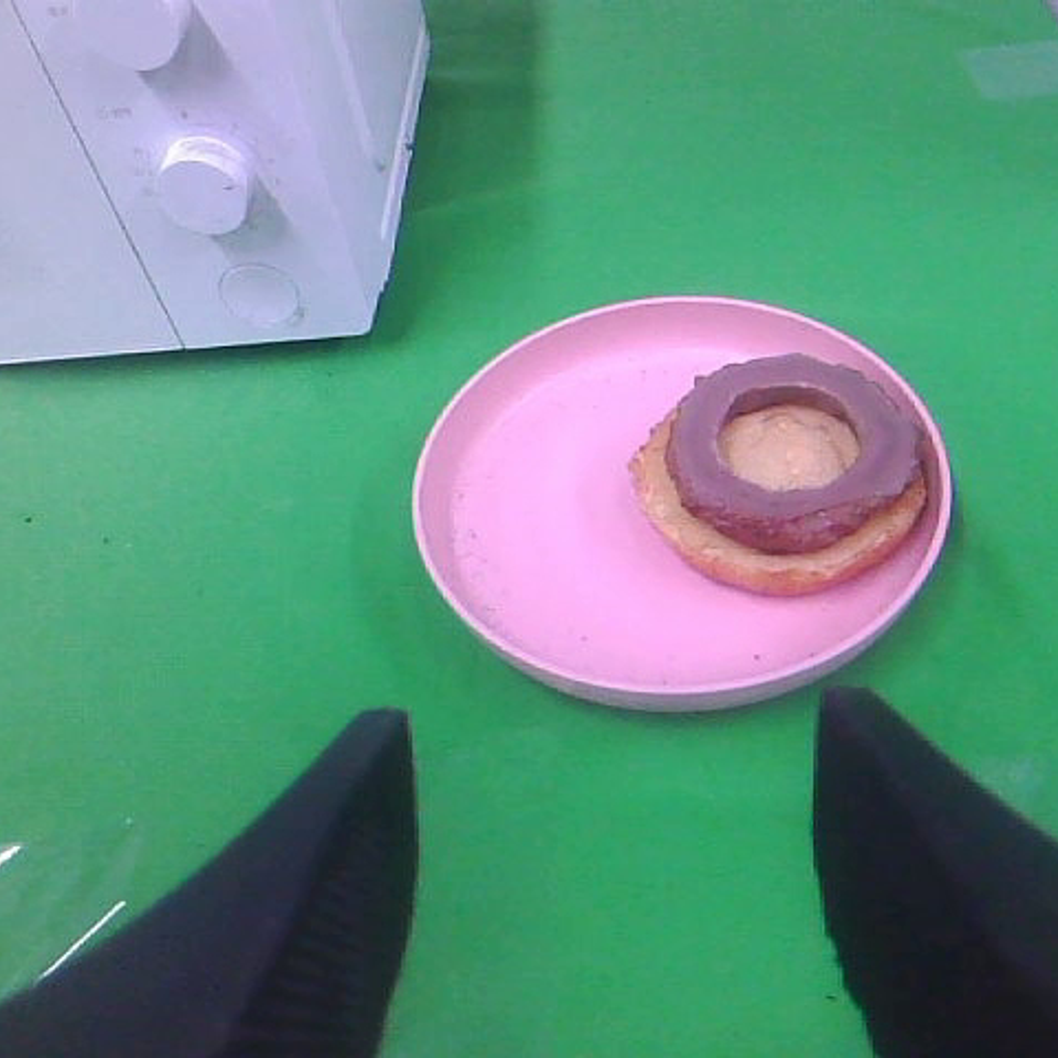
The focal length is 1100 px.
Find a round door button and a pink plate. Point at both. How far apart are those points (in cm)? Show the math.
Round door button: at (203, 175), depth ~ 43.7 cm
Pink plate: at (541, 549), depth ~ 45.3 cm
Gap across the image ~ 19.9 cm
Depth gap = 45.3 - 43.7 = 1.6 cm
Total distance = sqrt(gap across the image**2 + depth gap**2) = sqrt(19.9**2 + 1.6**2) = 20.0 cm
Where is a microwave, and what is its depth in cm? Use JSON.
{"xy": [124, 175], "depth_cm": 45.3}
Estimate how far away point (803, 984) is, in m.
0.348
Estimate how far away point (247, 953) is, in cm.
7.2
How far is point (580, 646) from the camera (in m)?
0.422
